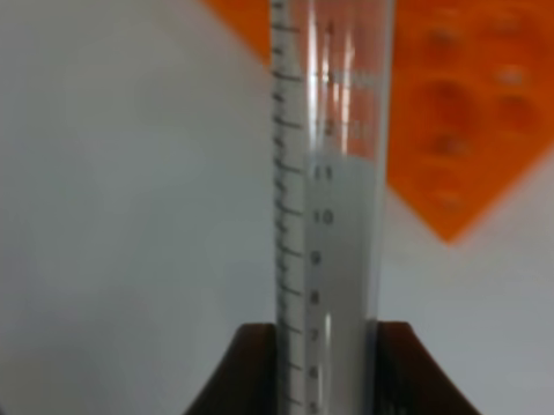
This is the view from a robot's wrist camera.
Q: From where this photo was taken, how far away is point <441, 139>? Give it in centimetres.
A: 27.5 centimetres
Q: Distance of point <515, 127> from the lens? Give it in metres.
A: 0.276 metres
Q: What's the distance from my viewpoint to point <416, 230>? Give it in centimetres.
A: 31.2 centimetres
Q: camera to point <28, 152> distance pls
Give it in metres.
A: 0.358 metres
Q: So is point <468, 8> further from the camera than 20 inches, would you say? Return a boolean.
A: false
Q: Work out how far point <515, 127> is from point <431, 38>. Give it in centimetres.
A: 4.8 centimetres
